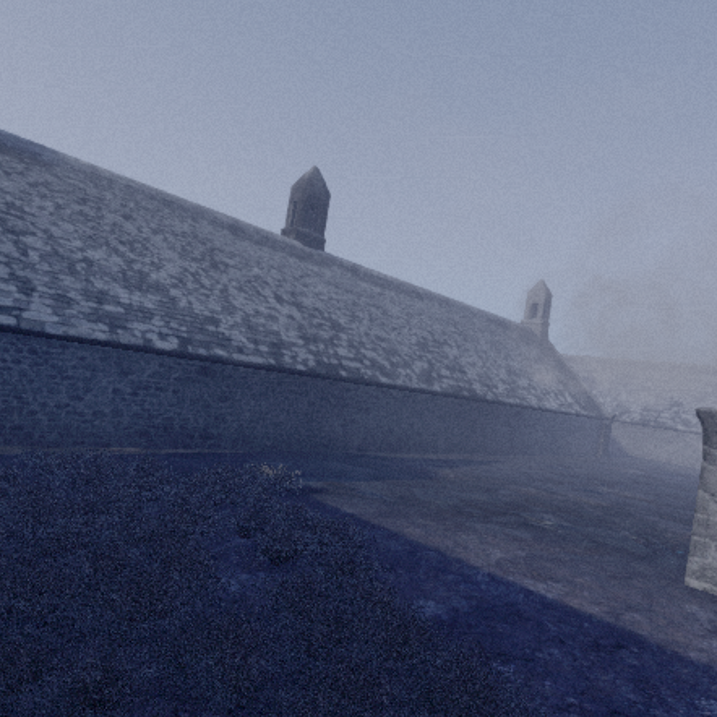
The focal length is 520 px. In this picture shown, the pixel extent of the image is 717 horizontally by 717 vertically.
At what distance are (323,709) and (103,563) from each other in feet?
10.7

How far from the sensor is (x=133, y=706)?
421 cm

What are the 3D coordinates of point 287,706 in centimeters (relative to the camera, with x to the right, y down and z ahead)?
(-52, 263, 389)

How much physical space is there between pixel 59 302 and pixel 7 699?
40.5ft

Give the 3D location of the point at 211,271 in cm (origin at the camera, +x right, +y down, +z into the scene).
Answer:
(-529, -314, 1955)

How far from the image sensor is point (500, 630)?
6335mm

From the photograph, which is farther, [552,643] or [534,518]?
[534,518]

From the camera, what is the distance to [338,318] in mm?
22951

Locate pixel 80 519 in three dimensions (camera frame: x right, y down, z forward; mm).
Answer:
(-3769, 2218, 7330)

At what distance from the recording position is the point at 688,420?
41.0 metres

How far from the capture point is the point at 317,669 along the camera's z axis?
439 cm

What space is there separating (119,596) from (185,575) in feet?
3.89

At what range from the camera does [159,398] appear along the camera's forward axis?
15.4m

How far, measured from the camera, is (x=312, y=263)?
25.8m

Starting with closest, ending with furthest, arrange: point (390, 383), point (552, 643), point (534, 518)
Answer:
1. point (552, 643)
2. point (534, 518)
3. point (390, 383)

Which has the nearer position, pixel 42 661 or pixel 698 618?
pixel 42 661

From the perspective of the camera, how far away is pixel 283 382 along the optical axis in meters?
18.2

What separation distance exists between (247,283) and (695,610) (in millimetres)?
17358

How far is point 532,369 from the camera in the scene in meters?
34.0

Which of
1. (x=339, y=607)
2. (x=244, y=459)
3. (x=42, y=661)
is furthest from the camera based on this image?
(x=244, y=459)

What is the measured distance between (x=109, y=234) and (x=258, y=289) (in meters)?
5.37

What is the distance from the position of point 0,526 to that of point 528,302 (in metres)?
39.8

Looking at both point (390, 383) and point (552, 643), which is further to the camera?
point (390, 383)
